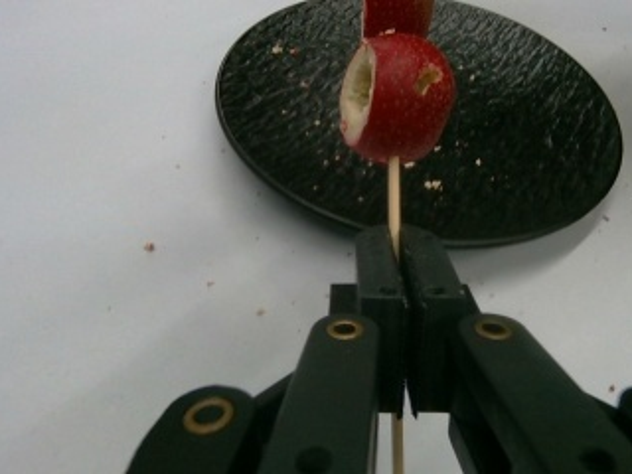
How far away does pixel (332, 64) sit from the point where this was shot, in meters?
0.250 meters.
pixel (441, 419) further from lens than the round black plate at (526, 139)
No.
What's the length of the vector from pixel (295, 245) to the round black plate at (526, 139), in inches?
5.3 inches.
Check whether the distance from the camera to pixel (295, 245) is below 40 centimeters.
Yes.
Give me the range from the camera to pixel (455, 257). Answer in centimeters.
18.4 centimeters.
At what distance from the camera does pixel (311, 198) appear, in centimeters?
17.3 centimeters.
